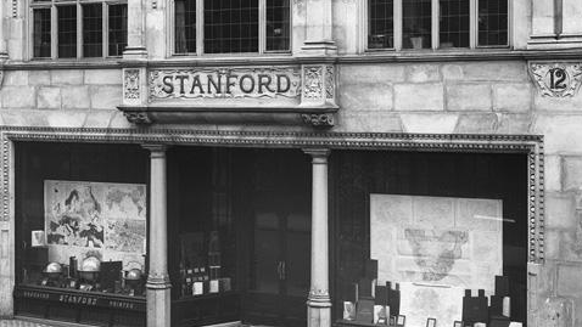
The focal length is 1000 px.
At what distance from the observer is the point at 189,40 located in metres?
17.9

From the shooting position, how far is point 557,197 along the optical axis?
1460cm

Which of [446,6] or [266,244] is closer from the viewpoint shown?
[446,6]

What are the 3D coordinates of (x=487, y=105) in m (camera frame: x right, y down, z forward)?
(2.96, -0.88, 15.09)

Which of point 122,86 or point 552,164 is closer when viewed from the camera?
point 552,164

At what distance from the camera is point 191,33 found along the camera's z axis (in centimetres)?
1784

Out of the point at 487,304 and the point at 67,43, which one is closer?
the point at 487,304

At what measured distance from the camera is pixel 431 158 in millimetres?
16143

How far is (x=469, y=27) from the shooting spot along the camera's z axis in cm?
1554

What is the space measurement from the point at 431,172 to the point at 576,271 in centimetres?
284

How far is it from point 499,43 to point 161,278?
7.39m

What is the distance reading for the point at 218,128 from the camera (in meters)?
17.3

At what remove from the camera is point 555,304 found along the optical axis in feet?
48.1

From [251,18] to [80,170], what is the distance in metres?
4.99

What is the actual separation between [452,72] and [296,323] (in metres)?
6.21

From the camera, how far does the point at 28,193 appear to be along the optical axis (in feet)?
65.7

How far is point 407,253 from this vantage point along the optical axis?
16.3m

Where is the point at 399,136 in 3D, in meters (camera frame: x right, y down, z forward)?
(1.72, -0.42, 15.80)

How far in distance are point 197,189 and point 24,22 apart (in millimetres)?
4772

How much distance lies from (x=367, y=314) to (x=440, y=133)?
3.32 meters

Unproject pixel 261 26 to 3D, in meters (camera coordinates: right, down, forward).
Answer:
(-0.51, -2.36, 17.06)
